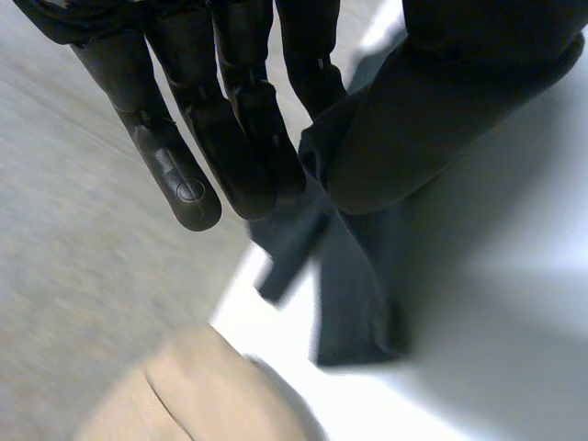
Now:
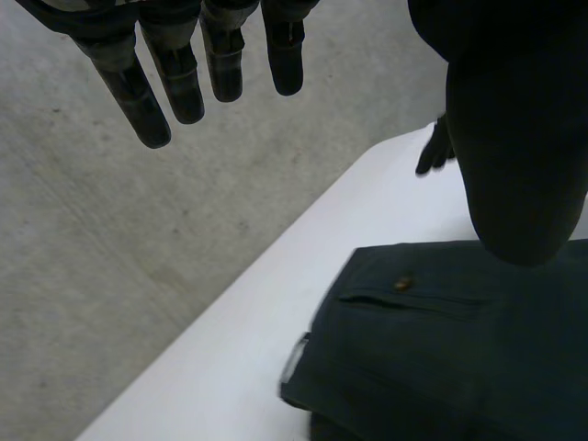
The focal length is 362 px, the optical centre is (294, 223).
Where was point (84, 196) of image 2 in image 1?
[123, 132]
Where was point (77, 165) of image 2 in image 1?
[106, 105]
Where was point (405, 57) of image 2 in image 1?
out of view
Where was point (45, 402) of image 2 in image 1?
[165, 317]
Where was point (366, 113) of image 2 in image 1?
out of view
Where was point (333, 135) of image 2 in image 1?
out of view
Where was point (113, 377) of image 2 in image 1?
[212, 286]
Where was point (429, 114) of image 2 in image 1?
out of view
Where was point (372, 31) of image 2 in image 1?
out of view
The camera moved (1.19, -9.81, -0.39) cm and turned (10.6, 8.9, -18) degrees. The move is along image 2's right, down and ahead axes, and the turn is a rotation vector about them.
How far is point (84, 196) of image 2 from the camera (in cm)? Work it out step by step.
Match in image 1: (123, 132)
Lens distortion: small
Corrected for the turn = (123, 132) rotated by (-10.6, -8.9, 18) degrees = (87, 137)
Shift in y = 137 - 196 = -59 px
Pixels from centre = 137 - 223 = -86 px
Depth = (focal length * move down - pixels from centre * move ahead) / shift = (362 * (-9.81) - (-86) * (-0.39)) / (-59) = (-3551.22 - 33.54) / (-59) = -3584.76 / (-59) = 60.8 cm
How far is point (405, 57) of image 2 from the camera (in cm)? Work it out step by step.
Match in image 1: out of view, so can't triangulate
Depth ~ 107.1 cm
